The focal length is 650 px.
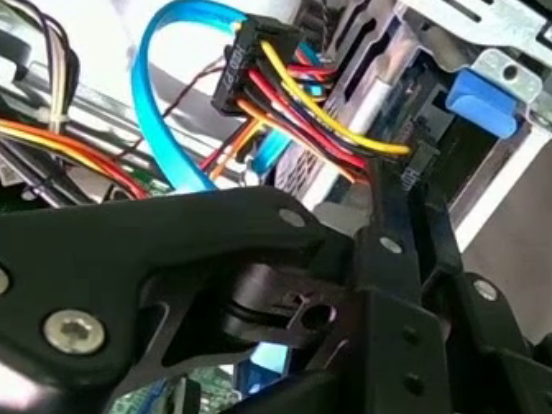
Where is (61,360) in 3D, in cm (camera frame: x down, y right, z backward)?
(1.6, -2.2, -6.9)

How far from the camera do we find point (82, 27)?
0.988 ft

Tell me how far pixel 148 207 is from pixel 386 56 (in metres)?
0.095

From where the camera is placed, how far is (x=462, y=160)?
15.9 cm

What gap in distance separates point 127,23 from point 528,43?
8.25 inches

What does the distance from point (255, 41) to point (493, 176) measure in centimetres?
6.8

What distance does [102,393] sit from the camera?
0.230 ft

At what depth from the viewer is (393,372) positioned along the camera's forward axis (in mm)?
82

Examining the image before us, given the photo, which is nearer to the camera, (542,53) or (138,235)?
(138,235)

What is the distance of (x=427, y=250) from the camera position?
13.1 centimetres

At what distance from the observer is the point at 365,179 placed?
158 millimetres

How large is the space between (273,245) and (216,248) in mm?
11

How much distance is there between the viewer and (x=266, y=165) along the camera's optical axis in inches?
9.56

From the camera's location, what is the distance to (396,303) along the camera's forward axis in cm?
9.7

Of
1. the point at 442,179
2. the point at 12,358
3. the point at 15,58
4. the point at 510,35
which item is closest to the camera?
the point at 12,358

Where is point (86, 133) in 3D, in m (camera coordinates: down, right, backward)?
(-0.034, -0.088, -0.319)

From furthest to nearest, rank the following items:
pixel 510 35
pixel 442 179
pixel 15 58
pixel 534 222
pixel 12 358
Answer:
1. pixel 15 58
2. pixel 534 222
3. pixel 442 179
4. pixel 510 35
5. pixel 12 358

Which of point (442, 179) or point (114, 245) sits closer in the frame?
point (114, 245)

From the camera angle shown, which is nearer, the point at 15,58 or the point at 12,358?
the point at 12,358

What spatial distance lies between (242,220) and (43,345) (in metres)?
0.041

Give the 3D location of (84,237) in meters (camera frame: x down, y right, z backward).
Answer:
(0.004, -0.024, -0.087)

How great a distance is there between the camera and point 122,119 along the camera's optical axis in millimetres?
318

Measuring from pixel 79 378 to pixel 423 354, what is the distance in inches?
1.78
